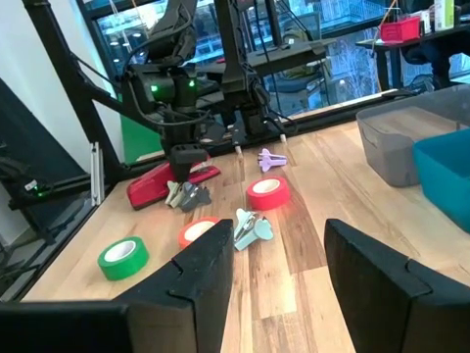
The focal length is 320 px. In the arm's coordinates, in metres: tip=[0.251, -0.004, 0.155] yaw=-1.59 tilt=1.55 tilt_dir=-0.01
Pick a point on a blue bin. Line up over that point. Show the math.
Blue bin: pixel (453, 155)
Spot straight below the gripper: below the image
Offset right in the image ~ 0.219 m
Offset up in the image ~ 0.286 m
Image right, in the arm's axes = (cos(yaw), sin(yaw)) = (cos(-1.59), sin(-1.59)) = (-0.019, -1.000)
Image up, in the arm's axes = (-sin(yaw), cos(yaw)) = (1.000, -0.019)
Move = offset right * image right + offset up * image up = 0.219 * (-0.019, -1.000) + 0.286 * (1.000, -0.019) = (0.282, -0.224) m
Target = tip + move = (0.251, -0.004) + (0.282, -0.224) = (0.533, -0.228) m
Length of the move = sqrt(0.282**2 + (-0.224)**2) = 0.360 m
Lined up before the move (within 0.02 m)? 0.360 >= 0.02, so no
